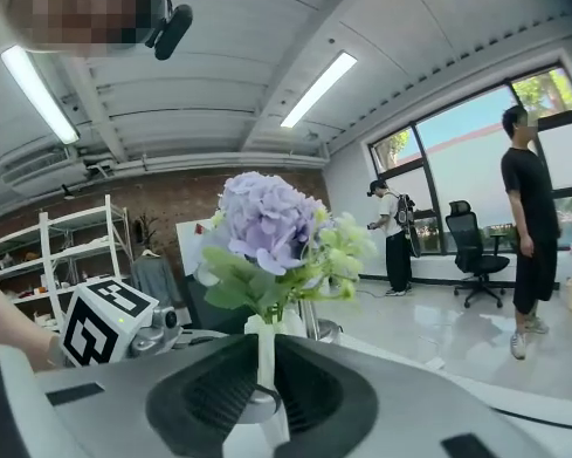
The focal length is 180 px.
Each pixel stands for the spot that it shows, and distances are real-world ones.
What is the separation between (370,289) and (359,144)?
2.600 m

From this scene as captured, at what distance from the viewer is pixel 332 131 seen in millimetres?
3159

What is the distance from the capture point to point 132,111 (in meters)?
1.433

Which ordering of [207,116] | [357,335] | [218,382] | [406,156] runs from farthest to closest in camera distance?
[406,156] → [207,116] → [357,335] → [218,382]

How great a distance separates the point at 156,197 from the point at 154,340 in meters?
2.935

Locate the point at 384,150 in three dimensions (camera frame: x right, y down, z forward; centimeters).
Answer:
(179.9, -144.9, 297.1)

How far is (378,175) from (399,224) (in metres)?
1.239

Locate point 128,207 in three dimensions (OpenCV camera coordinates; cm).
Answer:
(-233.5, -38.4, 205.2)

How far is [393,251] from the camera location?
2.375 m

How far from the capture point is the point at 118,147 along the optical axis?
5.688 ft

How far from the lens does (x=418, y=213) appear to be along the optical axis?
2.641m

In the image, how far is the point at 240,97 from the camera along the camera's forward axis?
1906mm

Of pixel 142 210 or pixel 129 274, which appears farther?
pixel 142 210

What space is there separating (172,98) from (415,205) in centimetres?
373.9

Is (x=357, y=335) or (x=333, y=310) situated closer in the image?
(x=357, y=335)

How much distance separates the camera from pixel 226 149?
2972mm

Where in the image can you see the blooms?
(270,230)

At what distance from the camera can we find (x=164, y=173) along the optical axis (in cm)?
239.7
